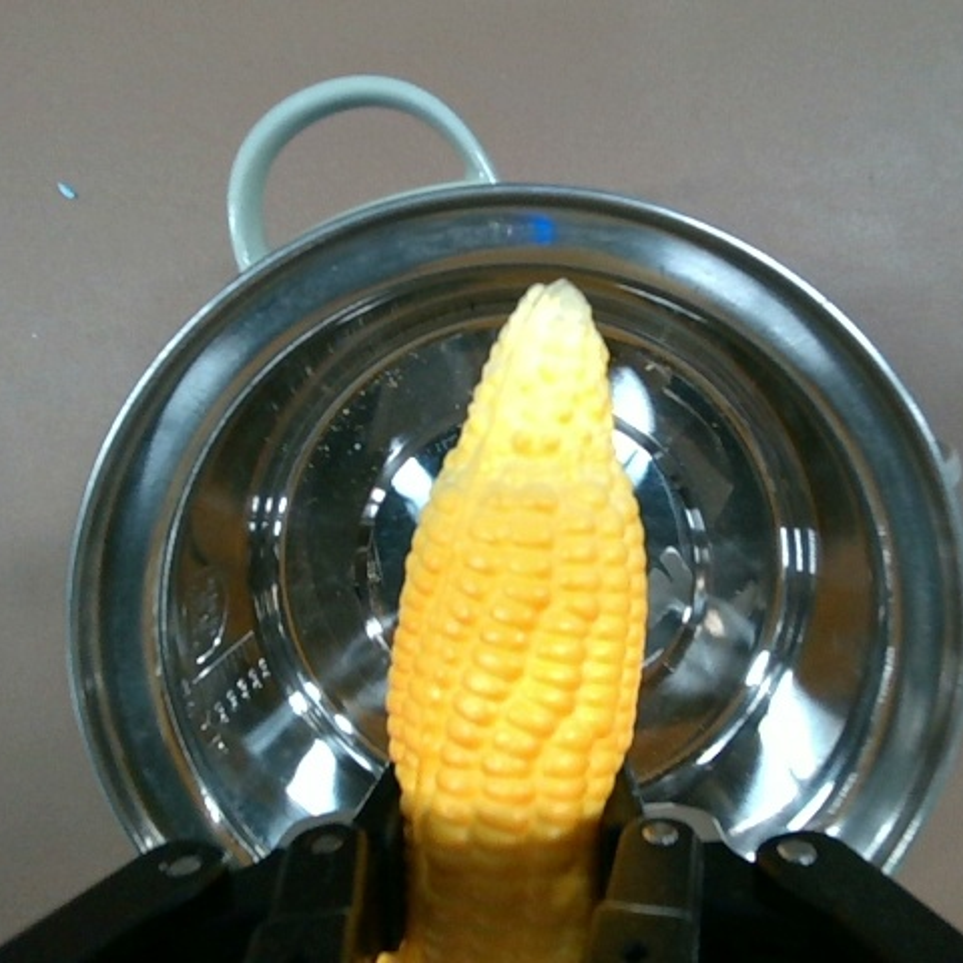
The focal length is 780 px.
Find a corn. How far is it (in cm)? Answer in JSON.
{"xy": [522, 602], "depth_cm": 11.8}
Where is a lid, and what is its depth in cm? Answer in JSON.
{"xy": [267, 466], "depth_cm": 24.3}
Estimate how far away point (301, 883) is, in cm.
10.4
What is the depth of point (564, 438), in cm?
12.4
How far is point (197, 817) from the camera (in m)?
0.215
